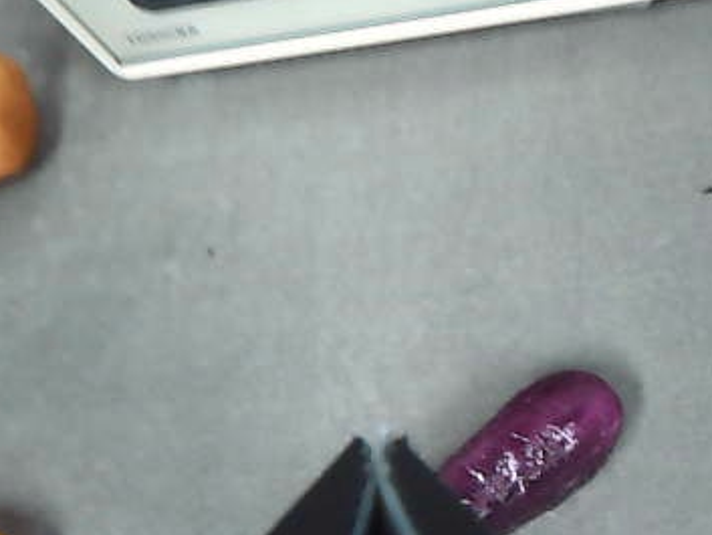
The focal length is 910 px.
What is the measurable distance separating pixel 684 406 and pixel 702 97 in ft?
0.49

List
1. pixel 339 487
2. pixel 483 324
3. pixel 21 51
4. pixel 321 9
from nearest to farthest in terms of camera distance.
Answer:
1. pixel 339 487
2. pixel 483 324
3. pixel 321 9
4. pixel 21 51

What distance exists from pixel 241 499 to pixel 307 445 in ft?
0.13

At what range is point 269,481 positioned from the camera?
0.42 meters

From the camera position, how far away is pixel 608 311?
400mm

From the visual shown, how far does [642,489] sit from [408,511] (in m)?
0.29

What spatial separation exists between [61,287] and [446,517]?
434 millimetres

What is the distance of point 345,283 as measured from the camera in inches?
17.57

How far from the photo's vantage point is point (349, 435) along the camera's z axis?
1.364ft

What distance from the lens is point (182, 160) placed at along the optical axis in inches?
20.02

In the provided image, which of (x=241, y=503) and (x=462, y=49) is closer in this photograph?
(x=241, y=503)

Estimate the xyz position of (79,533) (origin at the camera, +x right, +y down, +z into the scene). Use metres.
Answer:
(-0.132, 0.128, 0.440)

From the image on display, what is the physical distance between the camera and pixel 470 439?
35.8cm

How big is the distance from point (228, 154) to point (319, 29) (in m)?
0.09

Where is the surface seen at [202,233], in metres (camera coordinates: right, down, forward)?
(-0.081, -0.018, 0.485)

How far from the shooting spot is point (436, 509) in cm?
10.3

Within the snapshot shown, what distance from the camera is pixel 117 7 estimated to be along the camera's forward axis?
45.6cm

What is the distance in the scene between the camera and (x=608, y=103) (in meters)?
0.44

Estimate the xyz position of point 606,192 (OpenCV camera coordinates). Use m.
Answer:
(0.117, -0.035, 0.422)

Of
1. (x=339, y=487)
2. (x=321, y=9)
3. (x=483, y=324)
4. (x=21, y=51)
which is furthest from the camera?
(x=21, y=51)

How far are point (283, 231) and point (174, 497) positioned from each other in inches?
5.57

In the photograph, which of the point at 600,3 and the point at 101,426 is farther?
the point at 101,426

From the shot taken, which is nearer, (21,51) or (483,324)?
(483,324)
